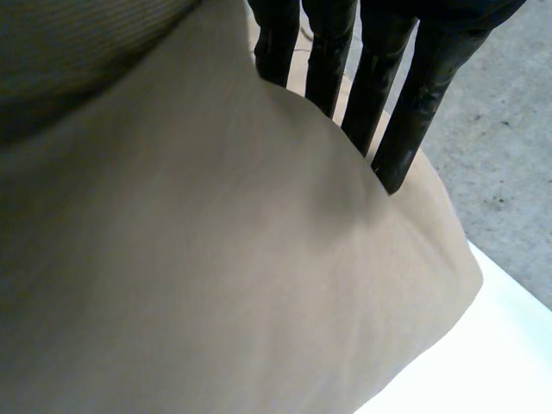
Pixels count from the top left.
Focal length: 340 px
Q1. Could you figure out which of the spot at pixel (x=527, y=334) and the spot at pixel (x=498, y=95) is farther away?
A: the spot at pixel (x=527, y=334)
B: the spot at pixel (x=498, y=95)
A1. B

Q2. Looking at this photo, what's the depth of the spot at pixel (x=538, y=57)?
A: 30.1 cm
B: 48.5 cm
C: 78.3 cm
D: 18.7 cm
A2. B

Q3. I'd like the distance from the camera to the spot at pixel (x=443, y=105).
A: 78.2 cm
B: 110.5 cm
C: 156.2 cm
D: 55.3 cm
A3. D

Q4. Check: the spot at pixel (x=547, y=150) nearer than 90 cm to camera?
A: No
B: Yes
A4. B

